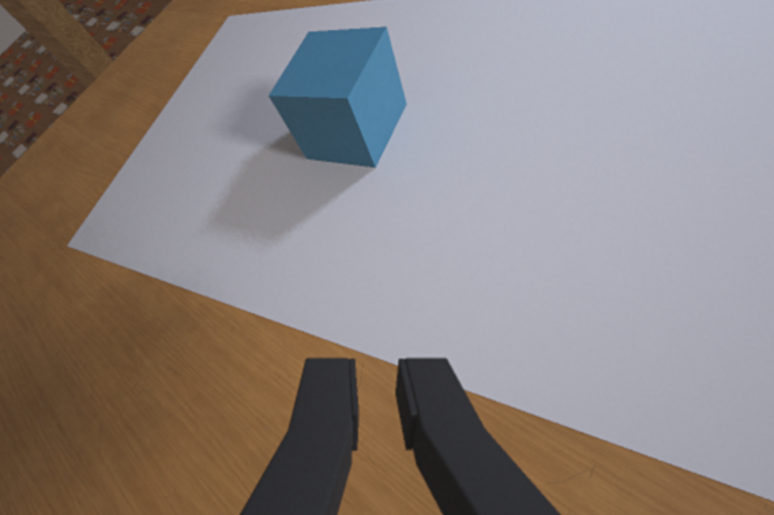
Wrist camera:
Q1. how far to strafe and how far to raise or lower to aim at the cube near (341, 96)
[1] 5 millimetres to the left and 48 millimetres up [2] 5 millimetres to the left and 48 millimetres down
A1. 1

Q2. The spot at pixel (423, 177) sideways from the fingers: how far?
[1] 48 millimetres to the left [2] 48 millimetres to the right
A2. 2

Q3. Relative to the TCP, is the spot at pixel (324, 209) off to the right?
[1] No [2] Yes
A3. 1

Q4. remaining end effector advance to the cube near (341, 96)?
[1] 178 millimetres [2] 103 millimetres
A4. 1

